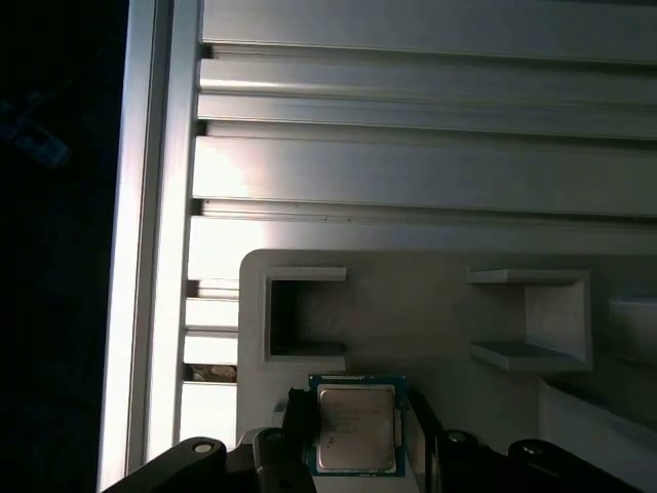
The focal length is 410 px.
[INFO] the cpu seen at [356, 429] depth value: 0.152 meters
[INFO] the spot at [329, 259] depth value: 0.194 meters
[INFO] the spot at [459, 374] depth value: 0.191 meters
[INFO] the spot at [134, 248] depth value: 0.196 meters
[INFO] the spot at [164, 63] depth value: 0.204 meters
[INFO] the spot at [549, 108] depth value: 0.207 meters
